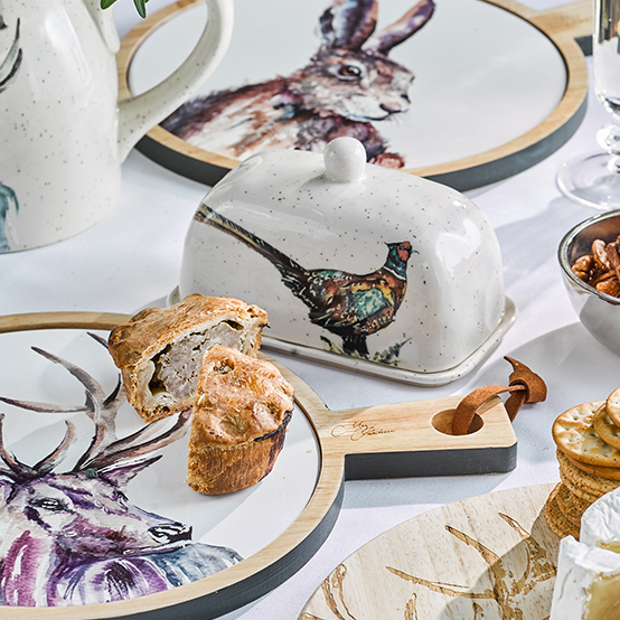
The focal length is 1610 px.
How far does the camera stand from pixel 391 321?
1217 millimetres

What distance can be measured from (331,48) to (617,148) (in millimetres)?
339

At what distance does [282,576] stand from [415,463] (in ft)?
0.49

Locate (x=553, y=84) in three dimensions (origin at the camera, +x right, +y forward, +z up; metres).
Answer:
(0.25, 1.63, 0.23)

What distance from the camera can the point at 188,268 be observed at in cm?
128

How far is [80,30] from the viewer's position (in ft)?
4.32

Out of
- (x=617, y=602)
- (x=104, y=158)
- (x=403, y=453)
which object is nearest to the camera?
(x=617, y=602)

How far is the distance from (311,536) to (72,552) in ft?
0.51

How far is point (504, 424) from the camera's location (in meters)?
1.17

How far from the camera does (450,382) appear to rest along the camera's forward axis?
1228 millimetres

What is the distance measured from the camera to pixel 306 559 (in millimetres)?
1066

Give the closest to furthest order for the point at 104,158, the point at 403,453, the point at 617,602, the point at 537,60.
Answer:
1. the point at 617,602
2. the point at 403,453
3. the point at 104,158
4. the point at 537,60

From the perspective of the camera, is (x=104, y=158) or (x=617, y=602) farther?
(x=104, y=158)

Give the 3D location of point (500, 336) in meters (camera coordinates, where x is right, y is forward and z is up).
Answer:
(0.15, 1.28, -0.02)

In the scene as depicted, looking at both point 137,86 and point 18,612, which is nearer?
point 18,612

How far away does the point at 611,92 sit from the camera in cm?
142

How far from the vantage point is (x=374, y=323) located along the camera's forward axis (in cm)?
122

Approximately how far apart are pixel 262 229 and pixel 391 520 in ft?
0.85

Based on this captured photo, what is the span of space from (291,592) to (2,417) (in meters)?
0.26

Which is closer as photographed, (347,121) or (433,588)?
(433,588)

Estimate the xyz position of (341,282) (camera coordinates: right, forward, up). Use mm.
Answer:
(24, 1217, 21)

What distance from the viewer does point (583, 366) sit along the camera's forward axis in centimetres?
126
